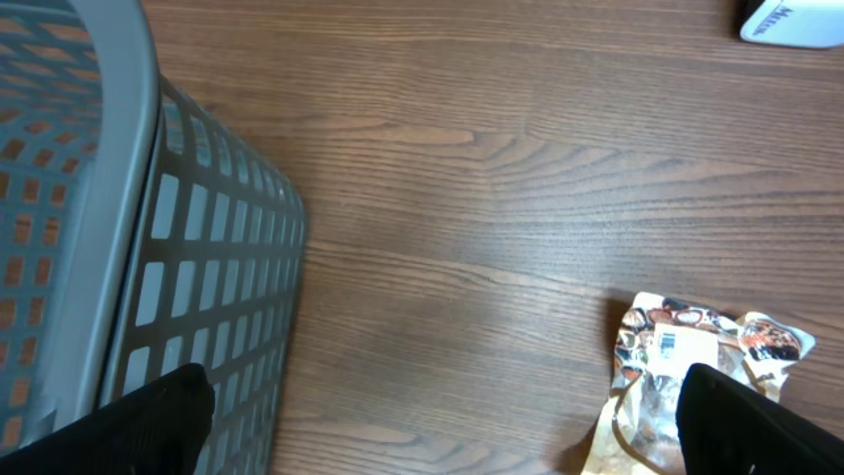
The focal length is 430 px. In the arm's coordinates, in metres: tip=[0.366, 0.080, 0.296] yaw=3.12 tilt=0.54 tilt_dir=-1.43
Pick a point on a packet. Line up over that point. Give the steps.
Packet: pixel (675, 334)
Going straight down, the gripper lands at: (453, 300)
Gap right in the picture ≈ 0.185 m
Gap up in the picture ≈ -0.023 m
Picture right, in the arm's axes = (cos(yaw), sin(yaw)) = (cos(3.12), sin(3.12)) = (-1.000, 0.022)
Picture up, in the arm's axes = (-sin(yaw), cos(yaw)) = (-0.022, -1.000)
Move = gap right × picture right + gap up × picture up = 0.185 × (-1.000, 0.022) + (-0.023) × (-0.022, -1.000) = (-0.184, 0.027) m
Target = tip + move = (0.366, 0.080) + (-0.184, 0.027) = (0.182, 0.107) m
Distance to move = √((-0.184)² + 0.027²) = 0.186 m
Lined up to begin with (within 0.02 m)? 0.186 ≥ 0.02, so no
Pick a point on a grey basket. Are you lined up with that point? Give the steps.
Grey basket: pixel (153, 215)
Going straight down, the gripper lands at: (453, 300)
Gap right in the picture ≈ -0.108 m
Gap up in the picture ≈ 0.046 m
Picture right, in the arm's axes = (cos(yaw), sin(yaw)) = (cos(3.12), sin(3.12)) = (-1.000, 0.022)
Picture up, in the arm's axes = (-sin(yaw), cos(yaw)) = (-0.022, -1.000)
Move = gap right × picture right + gap up × picture up = -0.108 × (-1.000, 0.022) + 0.046 × (-0.022, -1.000) = (0.107, -0.048) m
Target = tip + move = (0.366, 0.080) + (0.107, -0.048) = (0.473, 0.032) m
Distance to move = √(0.107² + (-0.048)²) = 0.117 m
Lined up (within 0.02 m)? 0.117 ≥ 0.02, so no
